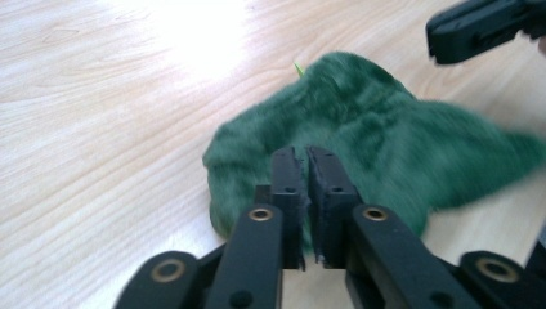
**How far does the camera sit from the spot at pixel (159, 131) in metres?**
0.226

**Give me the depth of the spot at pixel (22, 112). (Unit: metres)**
0.220

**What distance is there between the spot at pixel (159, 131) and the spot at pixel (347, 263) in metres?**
0.193

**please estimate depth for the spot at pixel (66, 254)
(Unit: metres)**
0.173

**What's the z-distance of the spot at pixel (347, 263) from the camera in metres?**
0.077

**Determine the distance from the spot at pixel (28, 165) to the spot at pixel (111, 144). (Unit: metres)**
0.055

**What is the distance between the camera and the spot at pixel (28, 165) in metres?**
0.199

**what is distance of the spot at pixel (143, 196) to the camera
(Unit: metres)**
0.198

